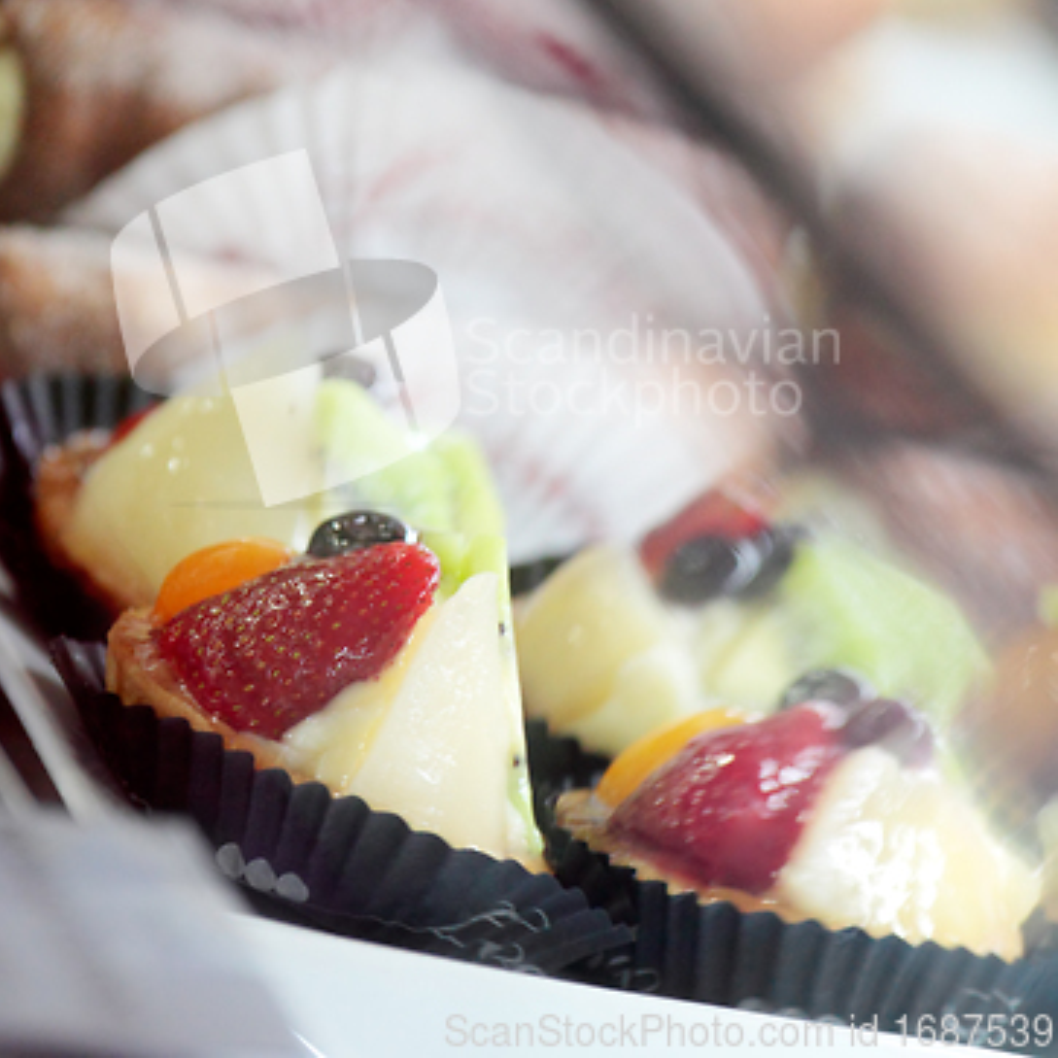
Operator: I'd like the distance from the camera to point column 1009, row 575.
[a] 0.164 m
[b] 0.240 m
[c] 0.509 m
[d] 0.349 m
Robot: b
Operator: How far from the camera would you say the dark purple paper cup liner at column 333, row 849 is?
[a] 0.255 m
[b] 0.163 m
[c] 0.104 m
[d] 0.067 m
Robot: a
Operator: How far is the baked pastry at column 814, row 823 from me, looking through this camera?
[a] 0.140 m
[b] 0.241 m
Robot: b
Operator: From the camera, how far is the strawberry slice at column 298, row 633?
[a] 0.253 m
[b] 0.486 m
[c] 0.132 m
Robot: a
